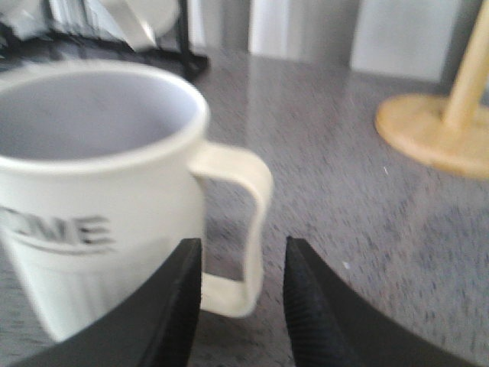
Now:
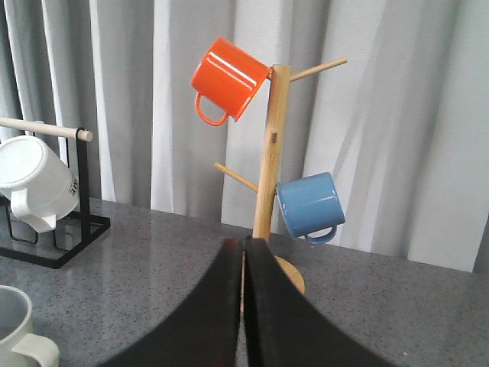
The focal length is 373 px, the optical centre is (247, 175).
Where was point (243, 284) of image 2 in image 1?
on the gripper
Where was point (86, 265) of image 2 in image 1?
hidden
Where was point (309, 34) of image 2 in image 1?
out of view
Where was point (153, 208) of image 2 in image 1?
[253, 50]
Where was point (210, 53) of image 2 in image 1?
out of view
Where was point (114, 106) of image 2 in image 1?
out of view
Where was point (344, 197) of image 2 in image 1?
out of view
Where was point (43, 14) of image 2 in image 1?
out of view
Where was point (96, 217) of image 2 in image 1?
[189, 52]
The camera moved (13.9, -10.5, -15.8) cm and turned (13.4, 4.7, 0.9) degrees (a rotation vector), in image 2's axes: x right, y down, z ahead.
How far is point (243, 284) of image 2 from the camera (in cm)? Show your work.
Same point in image 1: it moves with the camera, so can't triangulate
Depth by eye ~ 9.5 cm
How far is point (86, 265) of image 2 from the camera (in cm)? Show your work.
Same point in image 1: hidden, so can't triangulate
Depth by eye ~ 51.8 cm
